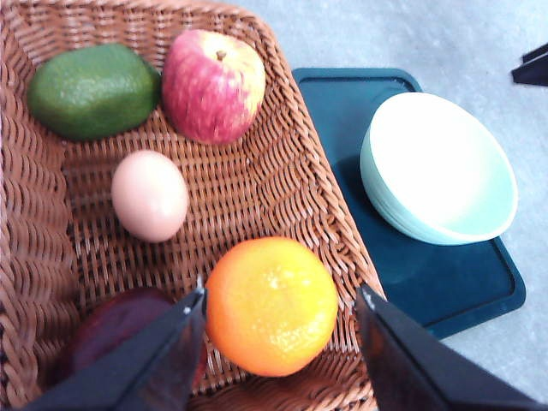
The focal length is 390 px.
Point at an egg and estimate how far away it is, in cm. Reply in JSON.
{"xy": [149, 192], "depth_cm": 23.0}
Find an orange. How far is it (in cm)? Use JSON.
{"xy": [271, 290], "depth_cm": 20.8}
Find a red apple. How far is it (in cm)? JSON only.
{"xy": [214, 72], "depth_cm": 24.7}
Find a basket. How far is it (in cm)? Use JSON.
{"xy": [265, 184], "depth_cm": 29.8}
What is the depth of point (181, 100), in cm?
25.6
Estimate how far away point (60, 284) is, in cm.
21.4
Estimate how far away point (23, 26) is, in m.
0.251
